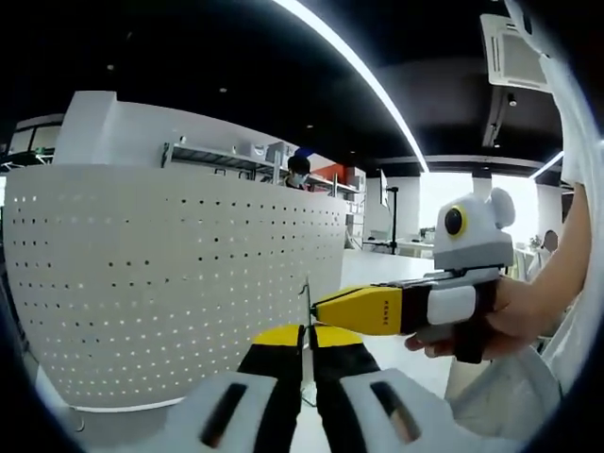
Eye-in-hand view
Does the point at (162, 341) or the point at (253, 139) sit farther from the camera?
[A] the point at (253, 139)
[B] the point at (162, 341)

A

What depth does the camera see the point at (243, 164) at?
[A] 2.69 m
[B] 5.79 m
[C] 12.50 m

A

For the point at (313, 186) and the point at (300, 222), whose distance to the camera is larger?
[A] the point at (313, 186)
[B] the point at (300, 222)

A

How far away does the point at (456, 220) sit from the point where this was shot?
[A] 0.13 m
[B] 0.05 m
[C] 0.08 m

A

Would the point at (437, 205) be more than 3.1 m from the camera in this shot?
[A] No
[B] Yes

B

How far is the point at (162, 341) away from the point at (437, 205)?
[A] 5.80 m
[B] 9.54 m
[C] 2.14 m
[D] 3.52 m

A

